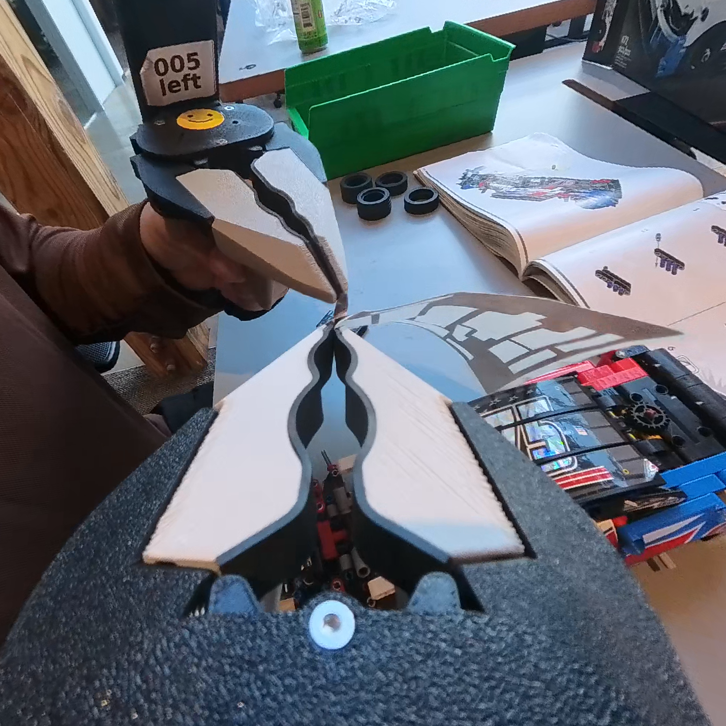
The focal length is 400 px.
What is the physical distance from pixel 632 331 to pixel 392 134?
0.531 meters

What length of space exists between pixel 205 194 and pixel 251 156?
0.045 metres

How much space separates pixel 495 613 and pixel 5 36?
1.146 metres

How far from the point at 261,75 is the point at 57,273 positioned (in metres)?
0.634

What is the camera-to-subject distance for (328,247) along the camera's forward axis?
0.542 ft

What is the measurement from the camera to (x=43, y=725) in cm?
4.0

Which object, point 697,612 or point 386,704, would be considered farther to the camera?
point 697,612

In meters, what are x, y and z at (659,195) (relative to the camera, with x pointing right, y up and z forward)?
(0.283, 0.162, 0.410)

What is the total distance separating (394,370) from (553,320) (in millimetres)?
97

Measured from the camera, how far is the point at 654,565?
0.240m

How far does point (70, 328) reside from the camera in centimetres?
32.1

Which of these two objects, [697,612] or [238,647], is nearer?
[238,647]

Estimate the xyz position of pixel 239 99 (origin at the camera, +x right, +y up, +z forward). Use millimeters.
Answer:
(-241, 504, 753)

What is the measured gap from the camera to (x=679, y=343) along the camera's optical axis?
329mm

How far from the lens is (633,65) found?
0.653 metres

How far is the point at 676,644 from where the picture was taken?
216mm

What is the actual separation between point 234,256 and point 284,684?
6.37 inches

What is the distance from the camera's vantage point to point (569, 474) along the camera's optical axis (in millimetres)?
210

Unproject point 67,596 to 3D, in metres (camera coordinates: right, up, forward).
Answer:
(-0.044, -0.034, 0.054)

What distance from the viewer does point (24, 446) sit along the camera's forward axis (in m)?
0.227
